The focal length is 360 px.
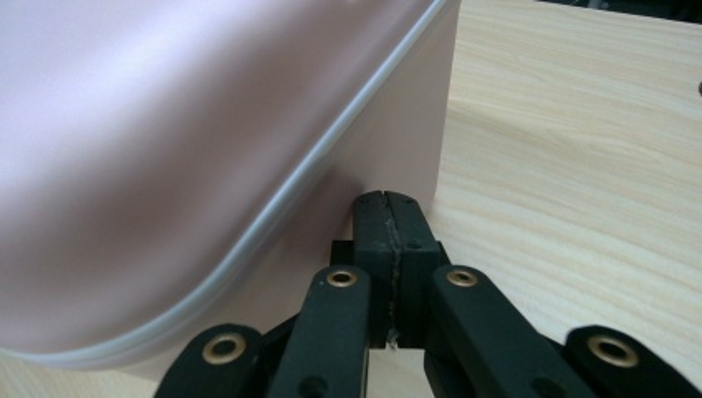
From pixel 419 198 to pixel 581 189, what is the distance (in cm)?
9.9

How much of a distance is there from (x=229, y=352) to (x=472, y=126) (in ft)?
0.75

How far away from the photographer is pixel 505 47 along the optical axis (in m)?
0.30

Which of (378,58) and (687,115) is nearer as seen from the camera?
(378,58)

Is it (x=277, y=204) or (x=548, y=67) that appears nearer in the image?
(x=277, y=204)

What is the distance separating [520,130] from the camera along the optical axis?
9.47 inches

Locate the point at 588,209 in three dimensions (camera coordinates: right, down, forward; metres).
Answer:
(0.132, 0.006, 0.198)

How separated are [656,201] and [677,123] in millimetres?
70

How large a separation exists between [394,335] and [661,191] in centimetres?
20.6

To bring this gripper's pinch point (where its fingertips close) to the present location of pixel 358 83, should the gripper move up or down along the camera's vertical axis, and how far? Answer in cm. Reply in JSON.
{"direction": "up", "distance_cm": 3.4}

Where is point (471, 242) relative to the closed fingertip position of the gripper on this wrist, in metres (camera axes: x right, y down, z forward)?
(0.057, 0.018, 0.083)

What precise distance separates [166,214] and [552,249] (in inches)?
7.33

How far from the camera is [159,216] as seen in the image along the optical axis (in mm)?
66

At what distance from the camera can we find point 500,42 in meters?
0.30

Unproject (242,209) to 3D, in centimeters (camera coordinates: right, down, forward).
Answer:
(-2.2, 0.2, 7.3)

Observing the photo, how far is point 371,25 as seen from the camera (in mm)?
84

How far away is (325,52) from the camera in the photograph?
0.08 m

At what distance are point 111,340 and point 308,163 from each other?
51 millimetres

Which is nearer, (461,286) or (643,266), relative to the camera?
(461,286)

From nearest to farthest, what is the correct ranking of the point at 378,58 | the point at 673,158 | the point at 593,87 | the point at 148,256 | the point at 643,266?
the point at 148,256 → the point at 378,58 → the point at 643,266 → the point at 673,158 → the point at 593,87

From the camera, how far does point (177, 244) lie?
6.7cm

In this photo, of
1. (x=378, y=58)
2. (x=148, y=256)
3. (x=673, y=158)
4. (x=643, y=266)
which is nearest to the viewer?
(x=148, y=256)

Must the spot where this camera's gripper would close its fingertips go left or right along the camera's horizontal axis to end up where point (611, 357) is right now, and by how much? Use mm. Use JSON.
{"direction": "right", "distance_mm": 31}

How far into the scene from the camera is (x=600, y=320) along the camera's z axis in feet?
0.54

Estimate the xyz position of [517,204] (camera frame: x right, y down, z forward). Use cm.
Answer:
(9.6, 0.4, 20.6)

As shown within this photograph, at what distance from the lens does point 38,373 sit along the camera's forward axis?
7.17 inches

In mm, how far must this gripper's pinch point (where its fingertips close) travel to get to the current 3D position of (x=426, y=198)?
93
